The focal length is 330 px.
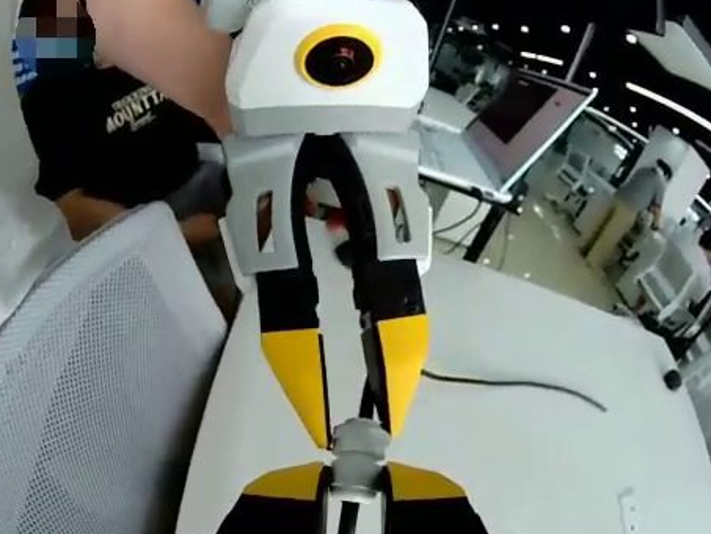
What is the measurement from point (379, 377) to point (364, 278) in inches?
1.54

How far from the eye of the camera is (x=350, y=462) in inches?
4.10

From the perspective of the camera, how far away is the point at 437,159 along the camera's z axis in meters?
0.53

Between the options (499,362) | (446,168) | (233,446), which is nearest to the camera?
(233,446)

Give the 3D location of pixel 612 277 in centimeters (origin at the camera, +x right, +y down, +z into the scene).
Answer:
(268.6, 2.1, 270.4)

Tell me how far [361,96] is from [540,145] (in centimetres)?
45.1

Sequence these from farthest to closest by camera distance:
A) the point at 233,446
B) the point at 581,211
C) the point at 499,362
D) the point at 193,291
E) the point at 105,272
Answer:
the point at 581,211 > the point at 499,362 > the point at 193,291 > the point at 233,446 > the point at 105,272

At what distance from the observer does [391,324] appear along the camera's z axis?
12.5cm

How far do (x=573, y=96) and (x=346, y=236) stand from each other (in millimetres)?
456

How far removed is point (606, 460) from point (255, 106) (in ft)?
1.94

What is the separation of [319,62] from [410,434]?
1.082 feet

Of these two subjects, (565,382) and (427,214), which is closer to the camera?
(427,214)

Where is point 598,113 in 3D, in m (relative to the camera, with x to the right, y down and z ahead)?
(3.671, -2.437, 3.633)

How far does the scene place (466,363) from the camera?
1.334 feet

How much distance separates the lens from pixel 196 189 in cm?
84.5

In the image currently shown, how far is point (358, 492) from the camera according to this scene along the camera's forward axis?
94 millimetres

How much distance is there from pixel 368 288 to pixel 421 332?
0.089ft

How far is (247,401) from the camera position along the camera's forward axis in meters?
0.29

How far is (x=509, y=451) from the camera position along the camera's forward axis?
0.32m

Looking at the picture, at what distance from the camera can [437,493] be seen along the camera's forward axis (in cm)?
7.7

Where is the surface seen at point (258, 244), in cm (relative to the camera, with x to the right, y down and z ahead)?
(-3.7, -0.9, 12.3)

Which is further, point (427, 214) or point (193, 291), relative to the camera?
point (193, 291)

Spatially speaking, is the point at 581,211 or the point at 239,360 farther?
the point at 581,211
